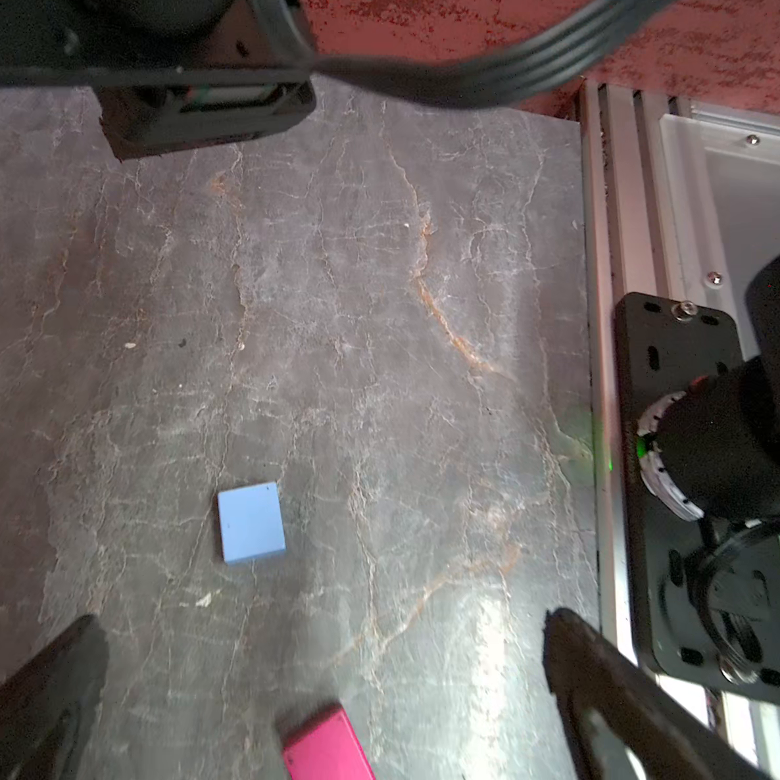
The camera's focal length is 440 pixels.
> Need to align with the magenta rectangular block seen at 323,754: what's my horizontal and vertical correction? No need to be exact. Tell me briefly.
That's 1 mm left and 111 mm down.
> need to line the fingers up with the blue block seen at 253,537, which way, left or right? Tell me briefly.
Left!
> What's the along-axis gap between the gripper tips and the magenta rectangular block seen at 323,754? No need to be exact. Tell me briefly.
30 mm in the pointing direction.
> Going 50 mm along the direction the fingers point: short of the blue block seen at 253,537 still? Reply YES or NO.
YES
